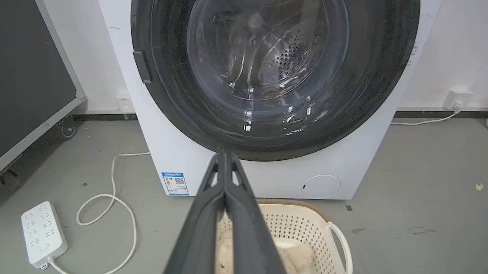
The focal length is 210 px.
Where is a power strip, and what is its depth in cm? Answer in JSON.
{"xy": [47, 246], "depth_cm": 59.4}
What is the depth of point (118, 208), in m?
0.723
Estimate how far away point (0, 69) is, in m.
0.724
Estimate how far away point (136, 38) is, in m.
0.374
